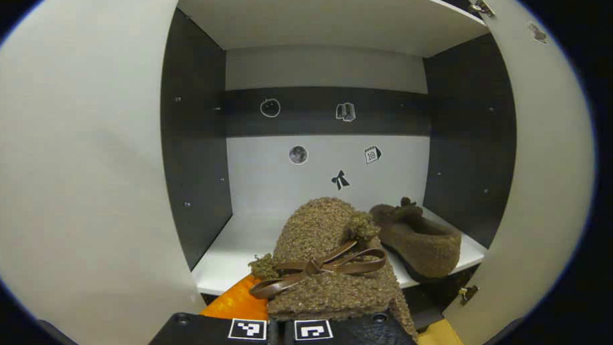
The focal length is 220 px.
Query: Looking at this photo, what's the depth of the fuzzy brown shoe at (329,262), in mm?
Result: ~113 millimetres
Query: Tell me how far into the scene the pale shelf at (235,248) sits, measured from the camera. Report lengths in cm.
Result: ~34.2 centimetres
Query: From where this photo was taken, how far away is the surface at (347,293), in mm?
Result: ~84 millimetres
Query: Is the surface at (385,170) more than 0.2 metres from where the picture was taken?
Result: yes
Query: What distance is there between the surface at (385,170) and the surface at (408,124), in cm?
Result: ~14.6 centimetres
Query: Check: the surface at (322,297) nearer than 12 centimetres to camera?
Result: yes
